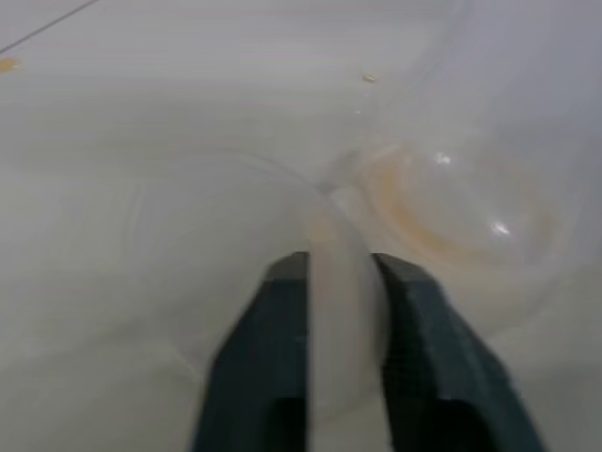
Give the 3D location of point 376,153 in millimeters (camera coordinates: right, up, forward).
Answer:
(29, 28, 168)

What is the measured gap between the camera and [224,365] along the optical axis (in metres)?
0.07

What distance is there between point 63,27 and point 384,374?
0.723 ft

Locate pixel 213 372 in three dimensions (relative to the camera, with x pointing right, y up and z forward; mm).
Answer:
(-13, -22, 65)

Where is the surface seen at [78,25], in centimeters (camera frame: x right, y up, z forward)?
(-10.6, 9.6, 21.0)

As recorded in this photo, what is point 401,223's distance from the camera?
15.8cm

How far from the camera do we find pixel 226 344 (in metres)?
0.07

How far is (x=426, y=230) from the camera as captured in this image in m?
0.16

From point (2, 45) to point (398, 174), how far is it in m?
0.18

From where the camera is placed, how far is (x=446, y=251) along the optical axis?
15.2 centimetres

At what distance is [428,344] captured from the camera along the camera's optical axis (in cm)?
6.5

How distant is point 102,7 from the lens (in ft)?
0.74

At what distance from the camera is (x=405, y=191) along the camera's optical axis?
0.17 m

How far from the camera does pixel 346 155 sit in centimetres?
16.0

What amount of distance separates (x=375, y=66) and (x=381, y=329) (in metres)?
0.16
